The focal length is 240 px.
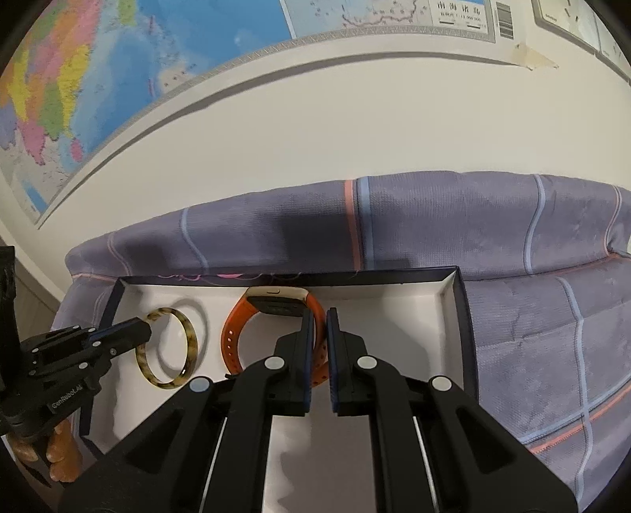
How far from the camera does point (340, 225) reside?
0.622ft

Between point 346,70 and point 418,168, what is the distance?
0.091 m

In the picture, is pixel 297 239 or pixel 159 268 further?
pixel 159 268

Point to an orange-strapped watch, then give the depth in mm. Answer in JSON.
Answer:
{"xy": [233, 327], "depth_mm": 142}

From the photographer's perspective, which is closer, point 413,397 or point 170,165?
point 413,397

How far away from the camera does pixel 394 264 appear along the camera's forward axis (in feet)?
0.673

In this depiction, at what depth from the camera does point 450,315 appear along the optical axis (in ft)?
0.399

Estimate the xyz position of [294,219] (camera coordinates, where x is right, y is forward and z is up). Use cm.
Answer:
(-1.9, 19.3, 2.8)

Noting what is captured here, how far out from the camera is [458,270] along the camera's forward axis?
0.381 ft

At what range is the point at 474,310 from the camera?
0.134 m

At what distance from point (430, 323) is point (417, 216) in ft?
0.265

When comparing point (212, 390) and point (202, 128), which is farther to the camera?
point (202, 128)

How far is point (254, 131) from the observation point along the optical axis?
16.1 centimetres

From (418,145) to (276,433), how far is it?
21.6 centimetres

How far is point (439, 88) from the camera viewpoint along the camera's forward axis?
0.119m

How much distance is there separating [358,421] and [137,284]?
23.2cm

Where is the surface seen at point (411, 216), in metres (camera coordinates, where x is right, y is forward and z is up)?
(0.070, 0.172, 0.028)

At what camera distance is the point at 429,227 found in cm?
17.5
